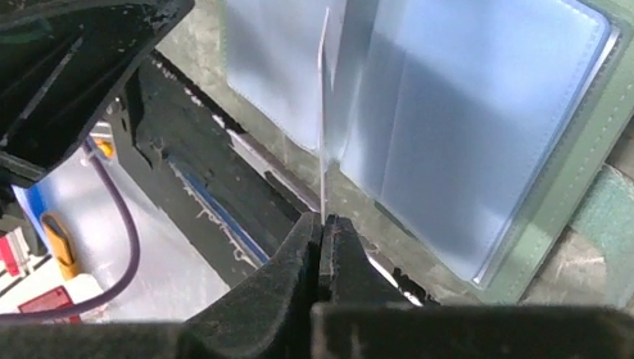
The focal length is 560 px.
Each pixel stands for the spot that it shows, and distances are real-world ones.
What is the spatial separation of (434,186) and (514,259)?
0.103 ft

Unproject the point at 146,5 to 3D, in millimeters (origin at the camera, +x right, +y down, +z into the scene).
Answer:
(-57, -58, 187)

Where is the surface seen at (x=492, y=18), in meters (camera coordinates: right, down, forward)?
(0.042, -0.038, 0.129)

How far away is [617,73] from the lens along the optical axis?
0.118 meters

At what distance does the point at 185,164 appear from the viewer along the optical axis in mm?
337

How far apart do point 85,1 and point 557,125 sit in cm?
14.1

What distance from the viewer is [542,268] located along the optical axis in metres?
0.159

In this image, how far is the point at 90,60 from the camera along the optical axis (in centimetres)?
19.1

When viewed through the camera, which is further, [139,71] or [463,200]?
[139,71]

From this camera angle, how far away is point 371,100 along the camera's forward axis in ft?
0.576

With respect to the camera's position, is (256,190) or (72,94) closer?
(72,94)

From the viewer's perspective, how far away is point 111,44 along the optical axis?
191mm

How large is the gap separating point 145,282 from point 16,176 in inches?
13.93

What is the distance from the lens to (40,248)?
4.514 feet

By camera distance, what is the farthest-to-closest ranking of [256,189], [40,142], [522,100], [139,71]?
[139,71], [256,189], [40,142], [522,100]

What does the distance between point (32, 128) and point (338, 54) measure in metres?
0.106

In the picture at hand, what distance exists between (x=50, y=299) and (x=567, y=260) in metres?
0.688

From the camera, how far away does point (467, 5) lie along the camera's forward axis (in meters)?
0.133

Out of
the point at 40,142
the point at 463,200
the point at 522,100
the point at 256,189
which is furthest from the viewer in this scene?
the point at 256,189

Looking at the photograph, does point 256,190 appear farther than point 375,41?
Yes

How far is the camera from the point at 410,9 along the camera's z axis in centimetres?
14.8

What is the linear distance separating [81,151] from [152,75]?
23.7cm

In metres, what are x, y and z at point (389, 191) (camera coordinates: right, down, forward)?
(0.025, 0.004, 0.187)
